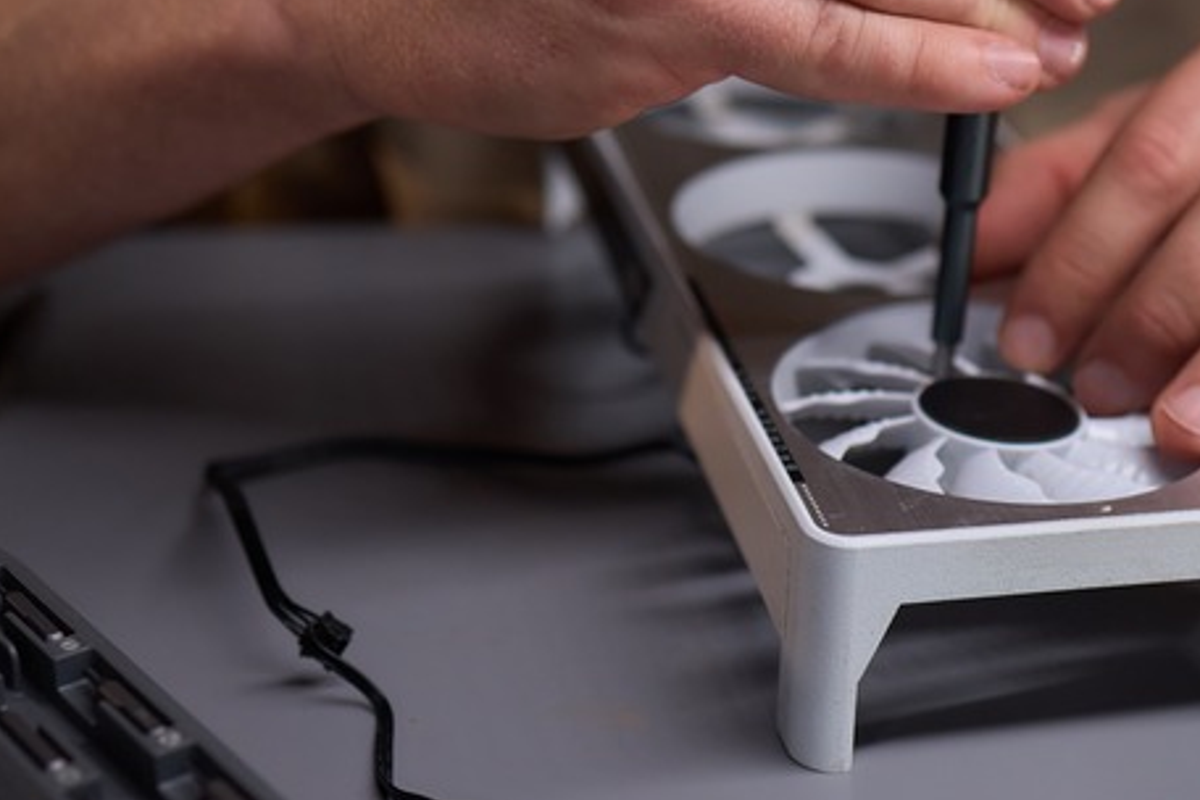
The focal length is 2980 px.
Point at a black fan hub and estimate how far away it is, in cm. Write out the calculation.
Pixel: (1001, 409)
Endpoints: (917, 398), (1082, 419)
Size in pixels = √((1082 - 917)² + (419 - 398)²) = 166 px
Real size ≈ 4.0 cm
Distance = focal length × real size / size in pixels = 2980 × 4.0 / 166 = 71.8 cm
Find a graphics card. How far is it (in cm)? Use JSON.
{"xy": [869, 411], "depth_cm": 72.2}
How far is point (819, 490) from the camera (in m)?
0.662
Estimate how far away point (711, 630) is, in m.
0.710
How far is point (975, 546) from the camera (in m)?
0.650
